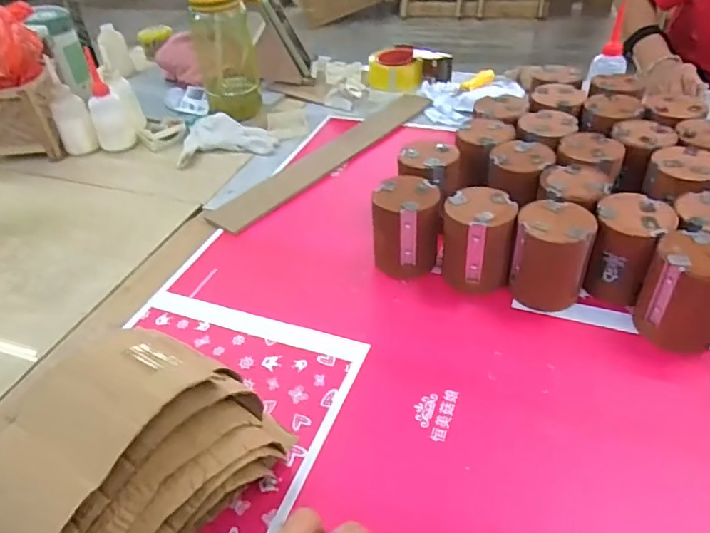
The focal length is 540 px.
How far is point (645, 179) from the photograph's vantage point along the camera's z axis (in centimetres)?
65.5

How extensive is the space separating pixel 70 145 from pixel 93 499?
2.425 feet

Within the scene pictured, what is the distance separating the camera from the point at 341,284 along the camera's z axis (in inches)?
26.06

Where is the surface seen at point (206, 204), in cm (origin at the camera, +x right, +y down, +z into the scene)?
(-22.4, -9.3, 81.1)

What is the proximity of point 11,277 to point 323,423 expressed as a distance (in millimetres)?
485

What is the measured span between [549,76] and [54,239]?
77.7cm

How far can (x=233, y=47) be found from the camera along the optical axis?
93.9cm

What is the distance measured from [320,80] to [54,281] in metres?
0.647

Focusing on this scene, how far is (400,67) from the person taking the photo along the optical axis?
1.059 metres

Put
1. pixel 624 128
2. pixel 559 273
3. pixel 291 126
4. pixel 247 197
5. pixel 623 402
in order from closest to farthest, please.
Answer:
pixel 623 402, pixel 559 273, pixel 624 128, pixel 247 197, pixel 291 126

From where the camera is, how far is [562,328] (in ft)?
1.908

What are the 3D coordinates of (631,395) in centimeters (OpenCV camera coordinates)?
(26.3, 12.3, 51.4)

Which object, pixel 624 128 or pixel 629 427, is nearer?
pixel 629 427

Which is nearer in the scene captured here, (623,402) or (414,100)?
(623,402)

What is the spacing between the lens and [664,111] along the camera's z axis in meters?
0.732

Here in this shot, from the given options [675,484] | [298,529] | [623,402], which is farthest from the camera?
[623,402]

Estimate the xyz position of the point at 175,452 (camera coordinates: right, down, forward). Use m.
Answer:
(-0.137, 0.142, 0.409)

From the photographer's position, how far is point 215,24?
2.934ft

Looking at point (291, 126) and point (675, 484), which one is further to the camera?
point (291, 126)

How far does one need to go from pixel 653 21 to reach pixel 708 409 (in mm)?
832

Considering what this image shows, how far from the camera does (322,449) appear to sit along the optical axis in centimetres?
49.3

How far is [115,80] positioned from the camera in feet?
3.101

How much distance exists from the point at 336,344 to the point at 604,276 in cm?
30.2
